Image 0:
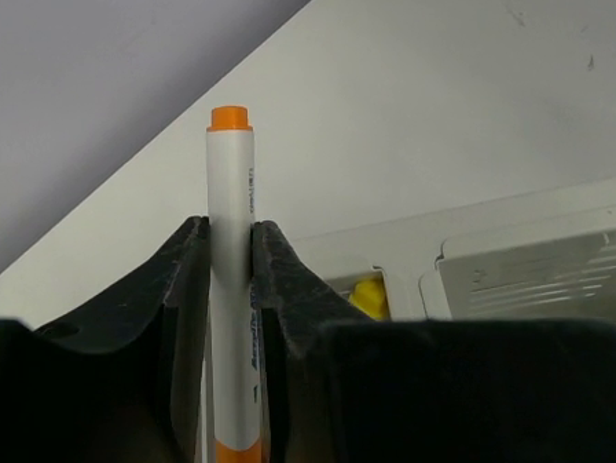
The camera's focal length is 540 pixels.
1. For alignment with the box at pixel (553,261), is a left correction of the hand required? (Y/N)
N
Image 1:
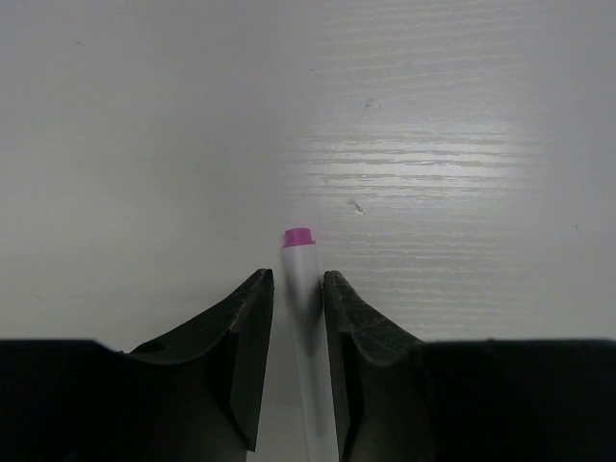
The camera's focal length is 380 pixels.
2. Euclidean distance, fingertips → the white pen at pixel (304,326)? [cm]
1.9
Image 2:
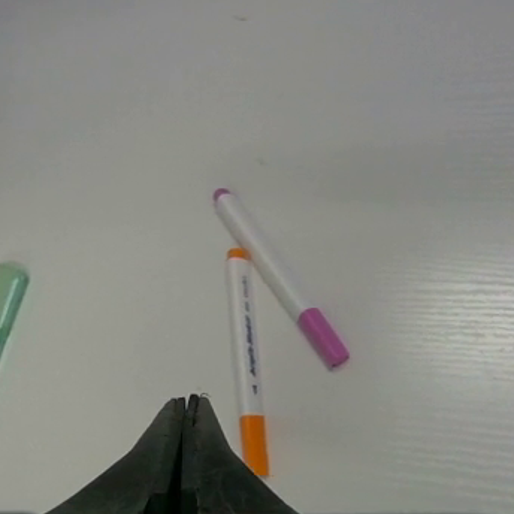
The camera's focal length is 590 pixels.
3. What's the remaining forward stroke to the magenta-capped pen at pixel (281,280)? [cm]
13.9
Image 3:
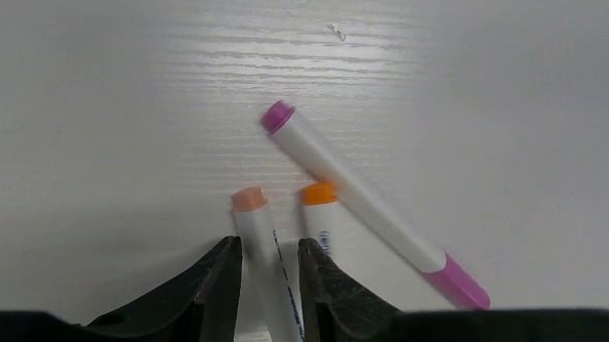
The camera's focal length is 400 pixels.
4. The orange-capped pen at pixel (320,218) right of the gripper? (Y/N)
Y
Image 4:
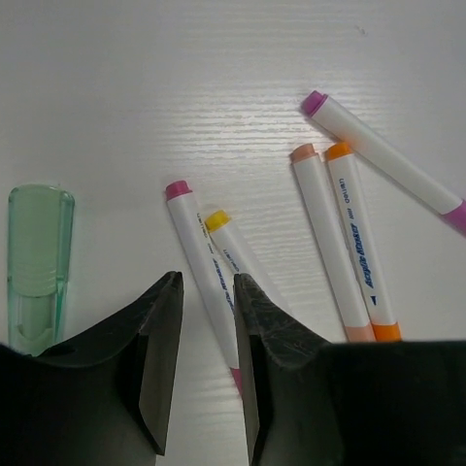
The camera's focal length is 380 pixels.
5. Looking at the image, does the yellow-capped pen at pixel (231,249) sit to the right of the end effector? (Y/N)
Y
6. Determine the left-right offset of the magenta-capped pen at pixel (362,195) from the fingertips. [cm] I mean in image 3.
3.6 to the right
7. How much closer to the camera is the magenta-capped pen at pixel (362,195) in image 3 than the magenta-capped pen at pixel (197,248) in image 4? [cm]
2.9
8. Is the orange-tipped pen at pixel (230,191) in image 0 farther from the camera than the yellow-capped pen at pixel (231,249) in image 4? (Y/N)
N
